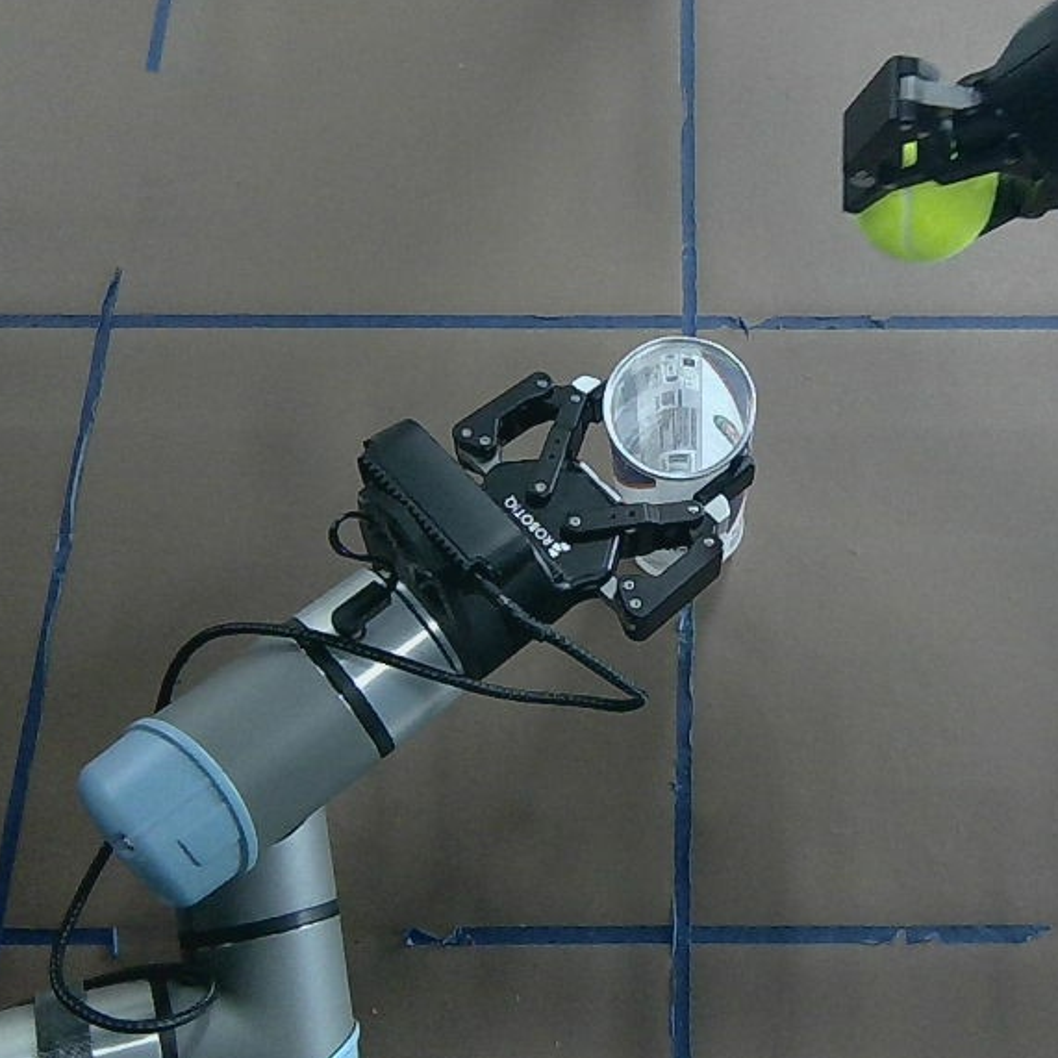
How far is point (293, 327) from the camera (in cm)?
89.6
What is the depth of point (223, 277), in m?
0.903
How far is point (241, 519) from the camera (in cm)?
84.6
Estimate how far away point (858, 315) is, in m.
0.898
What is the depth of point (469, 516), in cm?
52.4
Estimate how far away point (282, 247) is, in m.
0.916
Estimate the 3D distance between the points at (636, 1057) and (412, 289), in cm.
51.6
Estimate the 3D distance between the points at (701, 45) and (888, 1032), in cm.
69.5
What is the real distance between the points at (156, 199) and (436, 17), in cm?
24.8
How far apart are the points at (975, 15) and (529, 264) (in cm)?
39.6
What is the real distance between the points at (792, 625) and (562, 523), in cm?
24.6
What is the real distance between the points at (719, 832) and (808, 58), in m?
0.572
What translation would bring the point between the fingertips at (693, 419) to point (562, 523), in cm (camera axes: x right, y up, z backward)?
-6.2, -5.2, 5.0
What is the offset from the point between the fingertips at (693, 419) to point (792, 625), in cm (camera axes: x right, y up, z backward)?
6.0, -12.4, -15.1
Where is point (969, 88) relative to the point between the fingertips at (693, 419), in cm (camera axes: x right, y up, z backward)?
11.2, 12.4, 16.0
